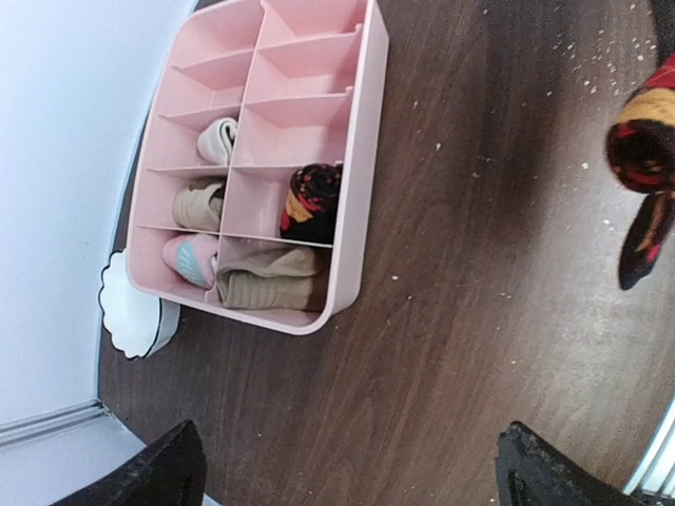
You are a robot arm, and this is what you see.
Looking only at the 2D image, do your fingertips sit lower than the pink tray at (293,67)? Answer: Yes.
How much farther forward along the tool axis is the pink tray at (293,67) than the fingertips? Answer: About 0.309 m.
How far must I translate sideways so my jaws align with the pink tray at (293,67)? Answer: Left by 0.058 m.
